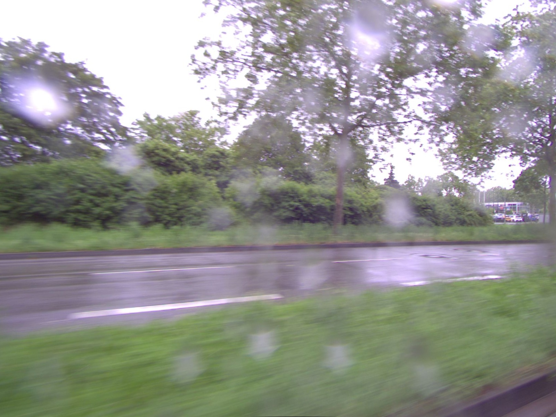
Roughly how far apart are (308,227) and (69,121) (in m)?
23.6

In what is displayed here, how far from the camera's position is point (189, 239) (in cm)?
1183

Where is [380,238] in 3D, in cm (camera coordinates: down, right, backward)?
(124, 448, -1463)

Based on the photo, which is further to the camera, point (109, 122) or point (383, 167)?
point (109, 122)

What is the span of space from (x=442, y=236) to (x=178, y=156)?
2064 cm

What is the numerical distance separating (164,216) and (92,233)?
270 inches

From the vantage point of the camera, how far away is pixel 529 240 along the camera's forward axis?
17.5 metres

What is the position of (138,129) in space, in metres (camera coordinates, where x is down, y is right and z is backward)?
(-6.90, -12.69, -31.97)

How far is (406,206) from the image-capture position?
2942 centimetres

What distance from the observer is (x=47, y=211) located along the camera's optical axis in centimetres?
1766

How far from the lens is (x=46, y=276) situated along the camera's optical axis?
10240mm

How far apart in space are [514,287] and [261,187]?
1870 centimetres

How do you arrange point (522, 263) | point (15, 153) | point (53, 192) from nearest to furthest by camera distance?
point (522, 263)
point (53, 192)
point (15, 153)

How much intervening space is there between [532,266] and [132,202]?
60.1 feet

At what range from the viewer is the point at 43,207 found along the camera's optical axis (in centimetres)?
1736

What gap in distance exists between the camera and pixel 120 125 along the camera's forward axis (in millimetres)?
27674

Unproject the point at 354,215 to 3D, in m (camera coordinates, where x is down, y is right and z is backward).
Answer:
(0.50, 5.92, -25.92)

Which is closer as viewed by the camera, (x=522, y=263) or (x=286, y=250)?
(x=522, y=263)

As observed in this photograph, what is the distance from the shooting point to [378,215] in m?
27.4

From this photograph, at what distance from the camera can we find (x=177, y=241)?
1148cm

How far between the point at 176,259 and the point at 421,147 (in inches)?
530

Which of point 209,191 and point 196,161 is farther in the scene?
point 196,161

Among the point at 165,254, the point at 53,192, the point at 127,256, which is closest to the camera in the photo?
the point at 127,256
